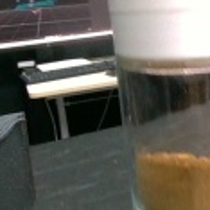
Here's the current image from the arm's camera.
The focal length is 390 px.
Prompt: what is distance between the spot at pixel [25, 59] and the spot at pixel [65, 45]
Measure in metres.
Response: 0.23 metres

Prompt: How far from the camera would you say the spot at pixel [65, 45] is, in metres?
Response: 2.07 metres

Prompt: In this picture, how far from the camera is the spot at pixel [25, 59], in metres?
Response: 2.15 metres

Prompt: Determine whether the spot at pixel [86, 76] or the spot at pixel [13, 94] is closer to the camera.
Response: the spot at pixel [86, 76]

